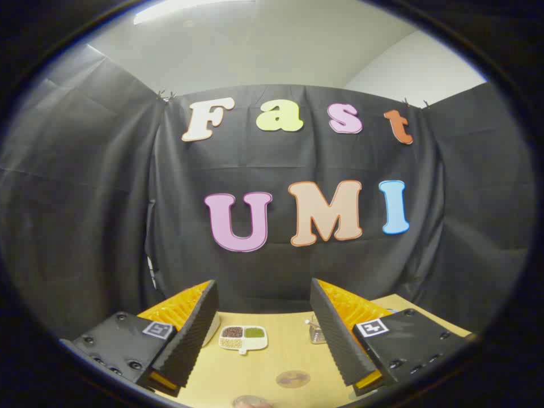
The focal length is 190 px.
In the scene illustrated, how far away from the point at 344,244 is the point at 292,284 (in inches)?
11.47

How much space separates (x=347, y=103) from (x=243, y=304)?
1287 millimetres

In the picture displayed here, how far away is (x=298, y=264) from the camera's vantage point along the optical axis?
721mm

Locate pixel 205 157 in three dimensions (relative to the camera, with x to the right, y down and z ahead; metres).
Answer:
(-0.295, -0.241, 0.770)

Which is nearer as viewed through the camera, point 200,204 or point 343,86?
point 200,204

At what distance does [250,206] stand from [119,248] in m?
0.591

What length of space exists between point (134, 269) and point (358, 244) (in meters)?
0.971

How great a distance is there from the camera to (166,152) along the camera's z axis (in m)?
0.752

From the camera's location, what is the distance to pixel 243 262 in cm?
72.2

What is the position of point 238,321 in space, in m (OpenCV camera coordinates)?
(-0.119, 0.477, 0.526)

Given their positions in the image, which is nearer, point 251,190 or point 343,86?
point 251,190

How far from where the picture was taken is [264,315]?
571 millimetres

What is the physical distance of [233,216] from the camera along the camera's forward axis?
0.742m

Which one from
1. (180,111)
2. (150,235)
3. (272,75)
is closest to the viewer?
(150,235)

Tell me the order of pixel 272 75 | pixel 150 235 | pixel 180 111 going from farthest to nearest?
pixel 272 75, pixel 180 111, pixel 150 235

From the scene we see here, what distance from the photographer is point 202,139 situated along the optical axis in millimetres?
781

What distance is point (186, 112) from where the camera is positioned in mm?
799

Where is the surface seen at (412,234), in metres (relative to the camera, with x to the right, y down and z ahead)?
(0.720, 0.171, 0.737)

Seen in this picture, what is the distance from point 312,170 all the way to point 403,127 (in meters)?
0.753

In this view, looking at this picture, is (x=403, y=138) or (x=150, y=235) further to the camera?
(x=403, y=138)

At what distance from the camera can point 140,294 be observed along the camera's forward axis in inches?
21.95

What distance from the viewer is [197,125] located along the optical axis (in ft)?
2.594

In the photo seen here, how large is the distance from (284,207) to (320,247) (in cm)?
24.3
